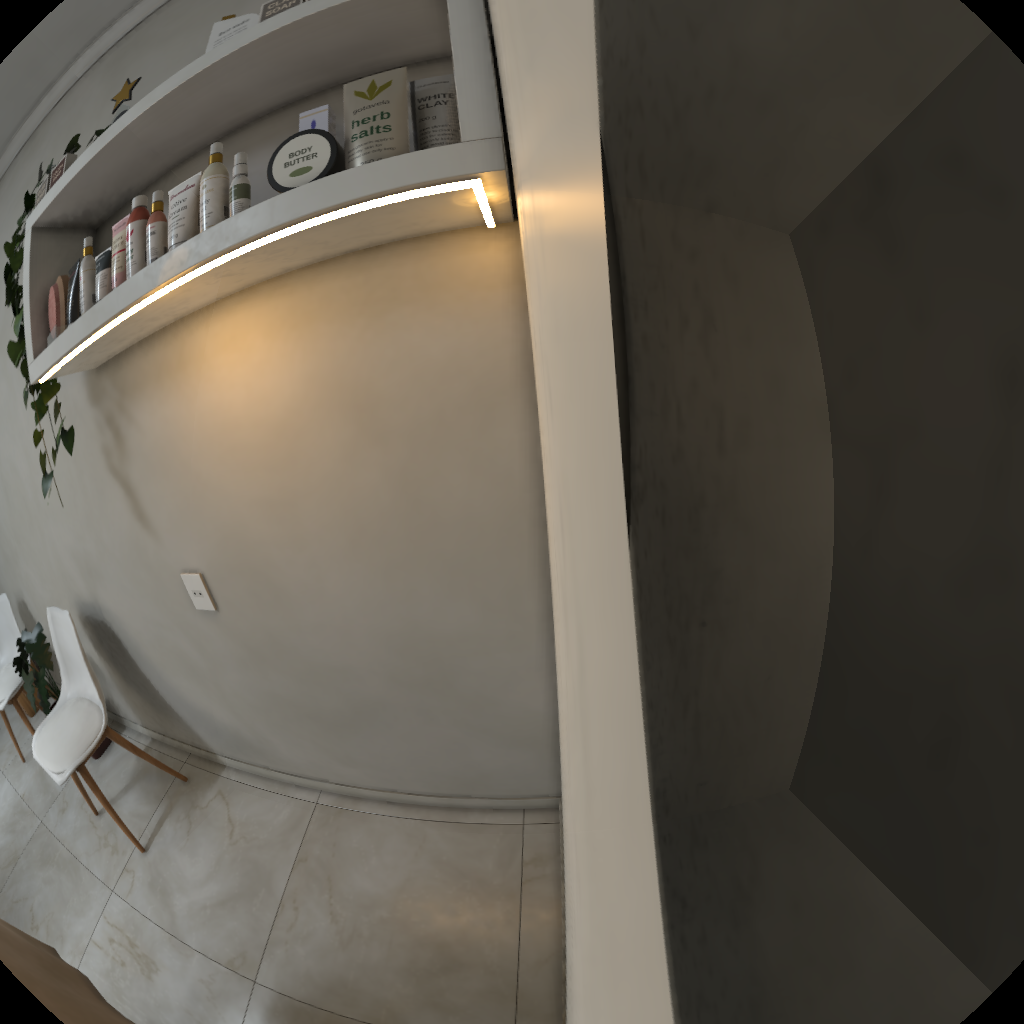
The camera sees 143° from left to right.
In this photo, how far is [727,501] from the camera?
287 millimetres

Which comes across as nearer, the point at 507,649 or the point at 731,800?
the point at 731,800

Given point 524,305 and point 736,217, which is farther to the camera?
point 524,305

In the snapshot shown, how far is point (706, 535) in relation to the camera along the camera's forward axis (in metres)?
0.336

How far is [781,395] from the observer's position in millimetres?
194

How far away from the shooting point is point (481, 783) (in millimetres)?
1015

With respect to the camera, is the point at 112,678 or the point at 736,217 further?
the point at 112,678

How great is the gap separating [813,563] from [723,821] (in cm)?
25.7

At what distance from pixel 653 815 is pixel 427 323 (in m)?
0.828

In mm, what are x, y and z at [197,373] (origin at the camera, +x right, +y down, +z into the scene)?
(-594, -262, 585)

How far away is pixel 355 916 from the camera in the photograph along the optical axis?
0.695 m

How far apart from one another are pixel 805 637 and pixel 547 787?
111.3cm

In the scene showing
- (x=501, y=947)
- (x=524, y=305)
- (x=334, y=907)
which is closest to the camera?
(x=524, y=305)

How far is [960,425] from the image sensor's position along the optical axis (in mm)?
74

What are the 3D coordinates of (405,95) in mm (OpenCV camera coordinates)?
(-127, -496, 295)

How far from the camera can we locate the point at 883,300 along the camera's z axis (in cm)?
9.8

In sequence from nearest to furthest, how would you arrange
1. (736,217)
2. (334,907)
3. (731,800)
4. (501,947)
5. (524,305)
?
1. (736,217)
2. (731,800)
3. (524,305)
4. (501,947)
5. (334,907)

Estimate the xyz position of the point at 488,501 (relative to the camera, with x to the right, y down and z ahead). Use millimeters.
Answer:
(-38, -17, 665)

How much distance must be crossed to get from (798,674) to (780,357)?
7.20 inches

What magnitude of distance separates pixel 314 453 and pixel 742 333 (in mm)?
645

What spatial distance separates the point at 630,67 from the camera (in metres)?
0.237

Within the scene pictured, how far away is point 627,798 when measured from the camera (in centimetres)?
1.9

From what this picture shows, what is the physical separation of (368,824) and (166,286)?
58.19 inches
